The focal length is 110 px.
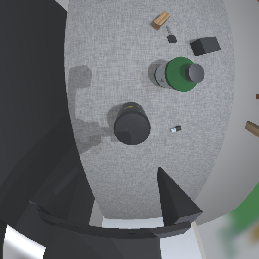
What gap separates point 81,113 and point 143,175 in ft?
1.041

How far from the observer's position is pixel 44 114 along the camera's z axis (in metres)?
0.317

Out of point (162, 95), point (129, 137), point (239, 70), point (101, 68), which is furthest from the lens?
point (239, 70)

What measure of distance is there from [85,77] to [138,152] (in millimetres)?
285

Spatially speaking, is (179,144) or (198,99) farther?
(179,144)

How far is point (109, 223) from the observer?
57.0cm

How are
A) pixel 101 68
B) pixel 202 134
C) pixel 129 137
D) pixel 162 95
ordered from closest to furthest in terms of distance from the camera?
pixel 129 137
pixel 101 68
pixel 162 95
pixel 202 134

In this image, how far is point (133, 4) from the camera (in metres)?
0.188

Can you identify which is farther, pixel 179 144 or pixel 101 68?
pixel 179 144

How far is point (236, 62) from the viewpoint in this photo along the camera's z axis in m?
0.756

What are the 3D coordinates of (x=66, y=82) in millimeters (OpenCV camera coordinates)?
(-184, -138, 283)

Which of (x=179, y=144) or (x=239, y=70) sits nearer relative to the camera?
(x=179, y=144)

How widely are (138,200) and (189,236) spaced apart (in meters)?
0.460

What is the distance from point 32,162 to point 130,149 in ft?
1.055

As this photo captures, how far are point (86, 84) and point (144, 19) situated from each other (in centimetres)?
25.3

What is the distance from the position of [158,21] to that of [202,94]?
246 millimetres

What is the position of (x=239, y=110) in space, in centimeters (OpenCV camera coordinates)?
(142.1, -24.8, 98.6)

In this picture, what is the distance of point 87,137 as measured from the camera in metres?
0.353

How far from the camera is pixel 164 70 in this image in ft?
0.631

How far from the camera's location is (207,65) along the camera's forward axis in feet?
0.843

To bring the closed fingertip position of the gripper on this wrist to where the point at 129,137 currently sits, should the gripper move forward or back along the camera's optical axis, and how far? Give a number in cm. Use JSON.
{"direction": "forward", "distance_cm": 10.7}

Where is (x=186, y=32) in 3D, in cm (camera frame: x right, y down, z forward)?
(16.8, -28.4, 21.9)

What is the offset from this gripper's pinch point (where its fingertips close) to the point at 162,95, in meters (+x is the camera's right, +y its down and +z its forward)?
(0.106, -0.143, 0.180)

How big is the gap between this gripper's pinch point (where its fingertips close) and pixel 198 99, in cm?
32.2

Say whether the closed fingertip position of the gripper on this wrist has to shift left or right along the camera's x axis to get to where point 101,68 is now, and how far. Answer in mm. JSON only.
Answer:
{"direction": "left", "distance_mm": 60}

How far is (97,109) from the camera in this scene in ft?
1.042

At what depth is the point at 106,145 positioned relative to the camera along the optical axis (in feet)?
1.196
